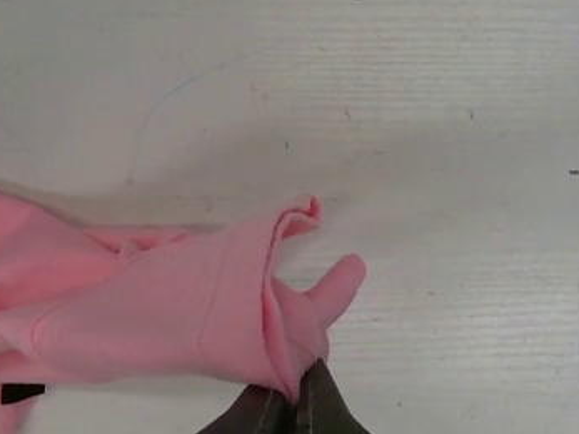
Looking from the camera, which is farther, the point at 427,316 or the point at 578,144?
the point at 427,316

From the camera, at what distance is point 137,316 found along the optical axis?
0.629 feet

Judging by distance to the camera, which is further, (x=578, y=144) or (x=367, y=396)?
(x=367, y=396)

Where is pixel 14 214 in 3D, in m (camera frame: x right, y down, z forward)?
(-0.127, 0.000, 0.311)

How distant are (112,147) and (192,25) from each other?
67 mm

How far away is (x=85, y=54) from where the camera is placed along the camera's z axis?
0.310m

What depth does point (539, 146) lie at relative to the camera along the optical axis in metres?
0.283

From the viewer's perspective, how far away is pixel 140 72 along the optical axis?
0.307 m

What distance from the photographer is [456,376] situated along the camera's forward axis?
305mm

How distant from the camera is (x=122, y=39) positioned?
0.306 metres

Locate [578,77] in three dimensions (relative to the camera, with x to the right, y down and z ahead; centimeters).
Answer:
(12.2, -5.8, 27.7)

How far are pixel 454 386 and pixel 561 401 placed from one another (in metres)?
0.051

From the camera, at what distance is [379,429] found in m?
0.315

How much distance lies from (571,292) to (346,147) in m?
0.122

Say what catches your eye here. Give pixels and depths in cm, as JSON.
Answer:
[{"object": "black tag", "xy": [24, 391], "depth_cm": 33.6}]

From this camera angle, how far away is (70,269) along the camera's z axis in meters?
0.297

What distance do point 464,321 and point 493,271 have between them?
0.089ft

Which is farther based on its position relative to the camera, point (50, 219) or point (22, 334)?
point (50, 219)
